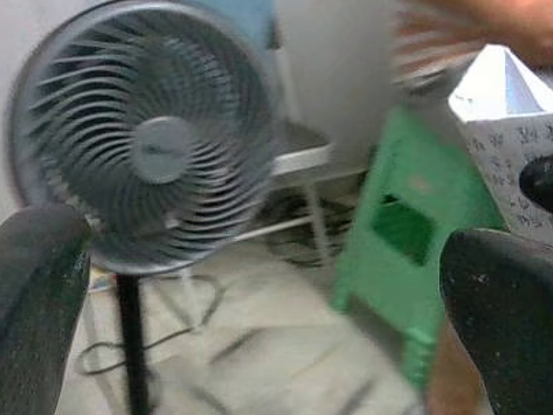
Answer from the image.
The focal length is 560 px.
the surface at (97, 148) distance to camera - 491 millimetres.
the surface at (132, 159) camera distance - 504 millimetres.
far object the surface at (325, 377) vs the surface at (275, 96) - The surface at (325, 377).
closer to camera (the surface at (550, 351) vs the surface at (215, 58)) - The surface at (550, 351).
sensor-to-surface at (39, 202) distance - 477 millimetres.
